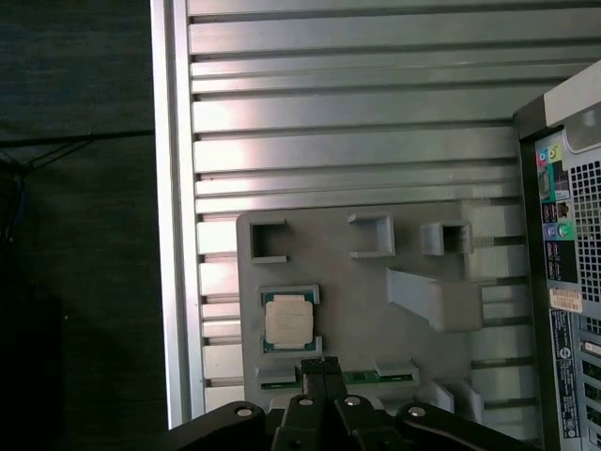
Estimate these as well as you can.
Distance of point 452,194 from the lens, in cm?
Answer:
about 36.9cm
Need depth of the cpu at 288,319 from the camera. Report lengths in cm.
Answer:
about 34.0cm
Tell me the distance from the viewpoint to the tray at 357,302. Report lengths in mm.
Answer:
about 358mm
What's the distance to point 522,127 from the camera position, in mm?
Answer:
about 348mm
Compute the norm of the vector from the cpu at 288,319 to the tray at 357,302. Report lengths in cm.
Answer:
about 6.9cm
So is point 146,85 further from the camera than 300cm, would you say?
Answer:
no
